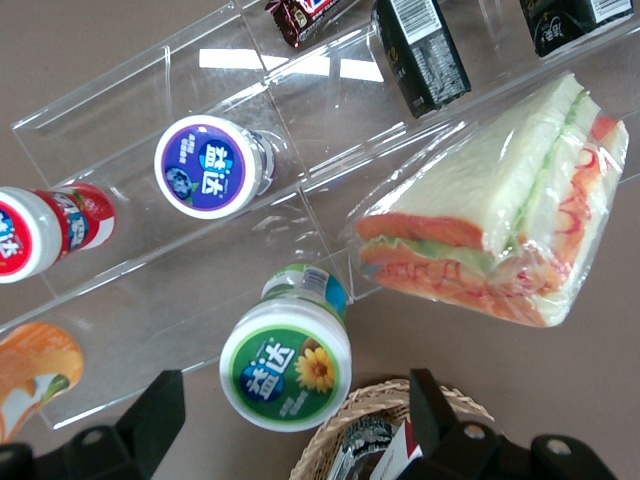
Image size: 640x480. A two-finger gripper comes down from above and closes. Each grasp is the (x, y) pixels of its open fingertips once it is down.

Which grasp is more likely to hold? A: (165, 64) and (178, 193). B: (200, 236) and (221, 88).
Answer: B

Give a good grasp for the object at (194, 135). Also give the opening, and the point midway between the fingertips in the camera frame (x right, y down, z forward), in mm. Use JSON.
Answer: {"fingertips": [[216, 102], [228, 228]], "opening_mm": 75, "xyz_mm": [-62, -44, 233]}

